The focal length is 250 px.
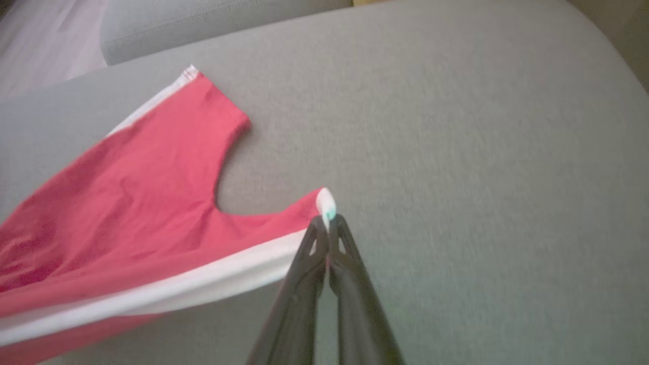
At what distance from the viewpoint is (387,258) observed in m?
0.206

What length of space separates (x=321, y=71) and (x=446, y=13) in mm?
183

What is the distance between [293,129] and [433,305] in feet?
0.684

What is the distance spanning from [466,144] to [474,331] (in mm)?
159

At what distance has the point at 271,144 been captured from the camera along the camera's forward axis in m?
0.259

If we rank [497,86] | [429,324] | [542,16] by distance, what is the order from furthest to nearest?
[542,16] > [497,86] > [429,324]

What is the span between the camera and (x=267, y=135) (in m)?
0.264

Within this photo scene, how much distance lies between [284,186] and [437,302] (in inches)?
6.47

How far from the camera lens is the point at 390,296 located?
0.198 metres

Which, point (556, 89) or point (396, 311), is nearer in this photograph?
point (396, 311)

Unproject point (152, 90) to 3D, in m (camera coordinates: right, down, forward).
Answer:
(-0.233, -0.152, 0.331)

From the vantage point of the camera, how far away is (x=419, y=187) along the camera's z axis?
0.726 feet

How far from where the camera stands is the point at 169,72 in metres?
0.343

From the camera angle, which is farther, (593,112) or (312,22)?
(312,22)

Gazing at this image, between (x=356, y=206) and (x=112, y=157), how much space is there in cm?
27.9

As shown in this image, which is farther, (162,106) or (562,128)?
(162,106)

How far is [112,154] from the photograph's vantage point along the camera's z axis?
0.909 feet

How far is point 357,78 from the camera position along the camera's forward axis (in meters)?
0.277

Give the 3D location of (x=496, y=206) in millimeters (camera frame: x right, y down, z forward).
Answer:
(144, 3, 207)

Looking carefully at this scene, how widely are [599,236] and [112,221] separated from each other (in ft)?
1.419

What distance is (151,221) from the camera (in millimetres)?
238

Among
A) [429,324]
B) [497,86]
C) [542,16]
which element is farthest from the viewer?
[542,16]

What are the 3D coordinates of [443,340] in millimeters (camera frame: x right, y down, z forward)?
(89, 103, 185)
